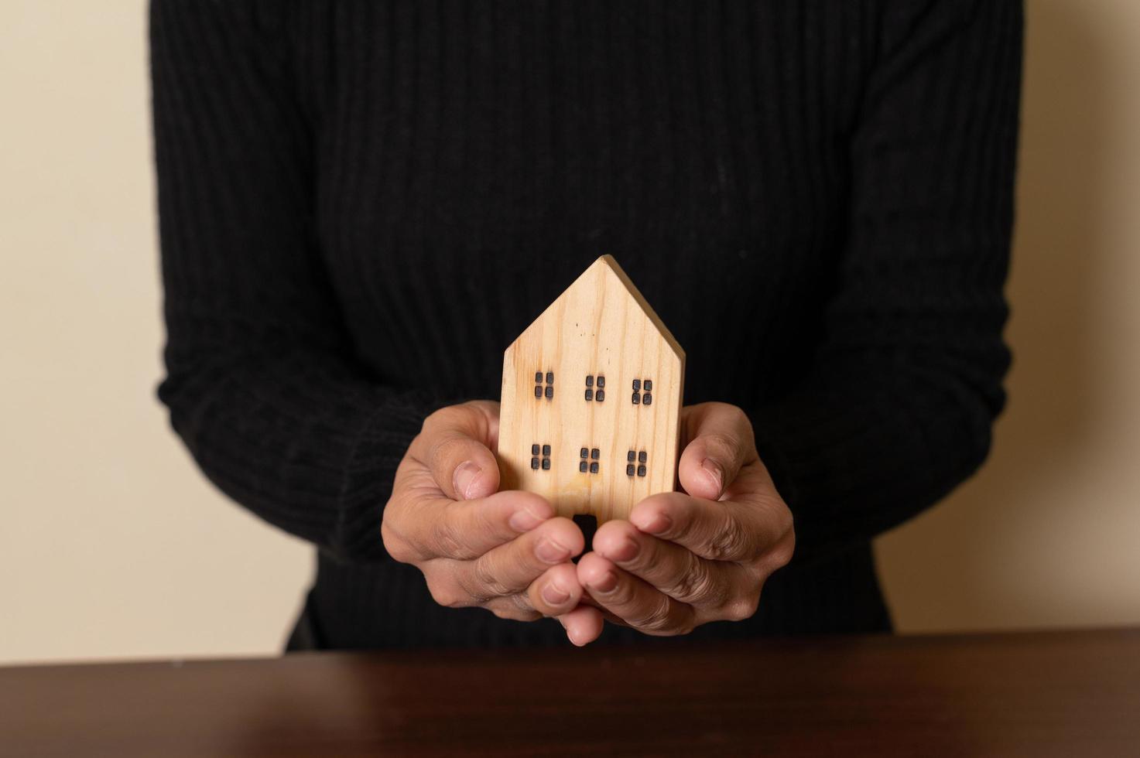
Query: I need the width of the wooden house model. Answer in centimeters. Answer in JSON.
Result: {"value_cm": 7.7}
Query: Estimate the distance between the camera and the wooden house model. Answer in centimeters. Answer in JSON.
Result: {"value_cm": 73.3}
